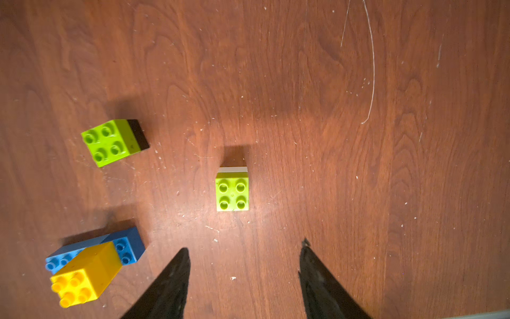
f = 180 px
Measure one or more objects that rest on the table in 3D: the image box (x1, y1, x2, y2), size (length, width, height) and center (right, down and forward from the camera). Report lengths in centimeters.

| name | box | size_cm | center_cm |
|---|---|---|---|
| blue toy block | [101, 227, 145, 266] | [4.5, 2.9, 2.5] | [-16.2, 9.9, 22.2] |

